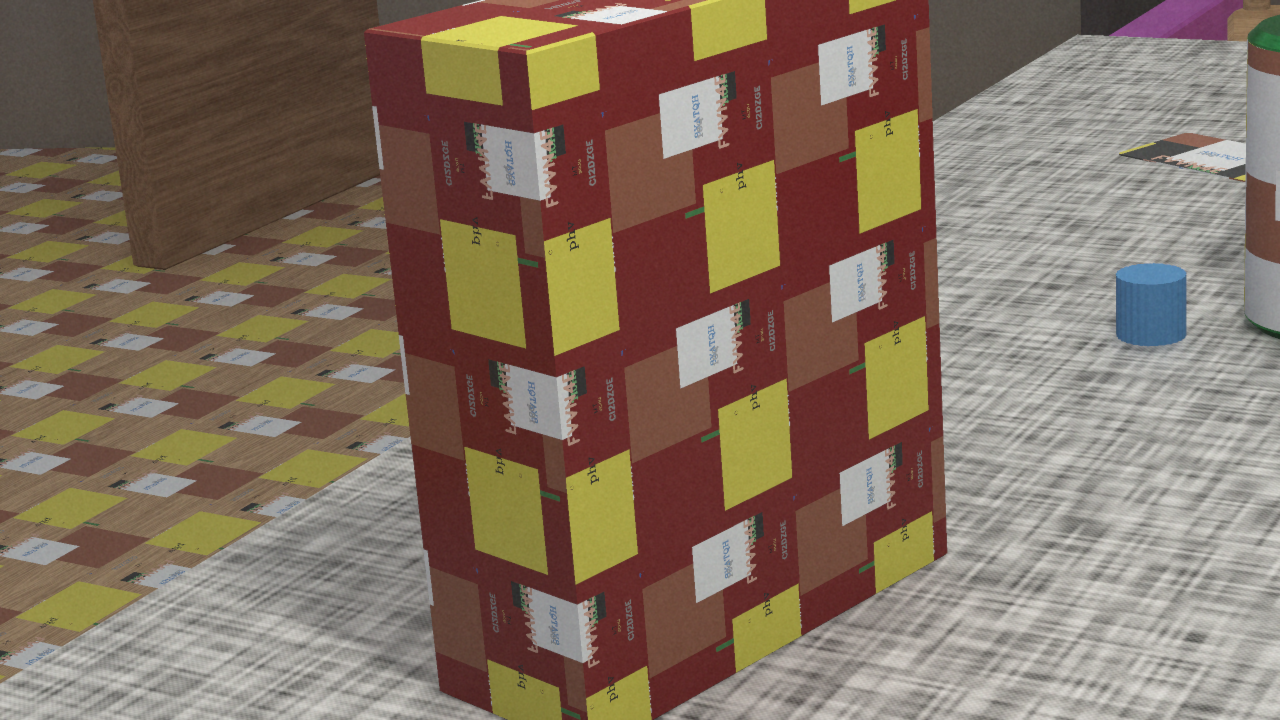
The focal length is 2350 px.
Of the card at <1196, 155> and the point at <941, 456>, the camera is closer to the point at <941, 456>.
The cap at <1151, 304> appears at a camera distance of 93.3cm.
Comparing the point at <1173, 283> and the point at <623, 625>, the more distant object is the point at <1173, 283>.
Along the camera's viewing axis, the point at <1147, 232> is 108.3cm out.
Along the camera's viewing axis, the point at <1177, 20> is 269.8cm out.
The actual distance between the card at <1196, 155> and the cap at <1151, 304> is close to 28.8cm.
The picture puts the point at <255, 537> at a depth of 82.4cm.
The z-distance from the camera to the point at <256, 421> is 285.2cm.
